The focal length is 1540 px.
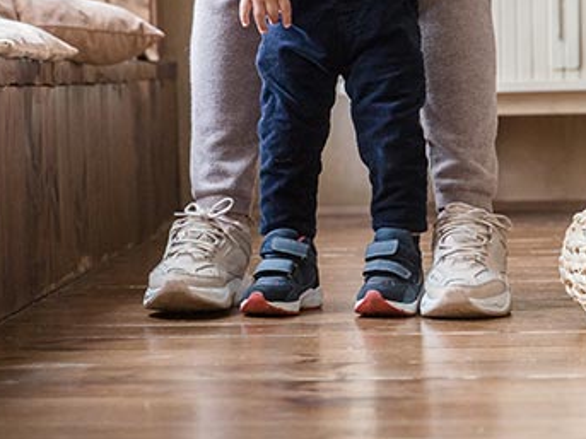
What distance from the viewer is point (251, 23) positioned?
5.71 ft

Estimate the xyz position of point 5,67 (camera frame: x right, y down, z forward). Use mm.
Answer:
(-306, -162, 1662)

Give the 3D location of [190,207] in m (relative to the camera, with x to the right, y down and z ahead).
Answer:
(-0.11, -0.01, 1.71)

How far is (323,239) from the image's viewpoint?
2.42 metres

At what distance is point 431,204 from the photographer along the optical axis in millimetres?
2948

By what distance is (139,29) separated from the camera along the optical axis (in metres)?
2.32

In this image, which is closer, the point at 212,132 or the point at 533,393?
the point at 533,393

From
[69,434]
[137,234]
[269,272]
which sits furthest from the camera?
[137,234]

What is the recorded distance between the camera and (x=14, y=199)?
1666 millimetres

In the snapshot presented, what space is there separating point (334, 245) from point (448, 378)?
1117 mm

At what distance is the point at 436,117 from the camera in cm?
169

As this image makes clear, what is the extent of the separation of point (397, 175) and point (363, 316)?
0.16m

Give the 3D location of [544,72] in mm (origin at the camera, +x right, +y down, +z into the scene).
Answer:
(440, -258, 2699)

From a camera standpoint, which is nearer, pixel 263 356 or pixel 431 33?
pixel 263 356

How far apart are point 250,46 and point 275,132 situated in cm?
14

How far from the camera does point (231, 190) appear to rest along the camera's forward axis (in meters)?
1.71

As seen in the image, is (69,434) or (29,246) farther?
(29,246)

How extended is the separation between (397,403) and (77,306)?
0.66 meters

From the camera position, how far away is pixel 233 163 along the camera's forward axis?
5.62 feet

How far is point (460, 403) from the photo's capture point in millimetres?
1126

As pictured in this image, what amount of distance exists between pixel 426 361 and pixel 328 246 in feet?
3.33

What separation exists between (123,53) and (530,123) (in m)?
0.99

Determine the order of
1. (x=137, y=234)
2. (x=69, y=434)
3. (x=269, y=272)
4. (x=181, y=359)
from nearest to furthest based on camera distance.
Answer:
(x=69, y=434)
(x=181, y=359)
(x=269, y=272)
(x=137, y=234)
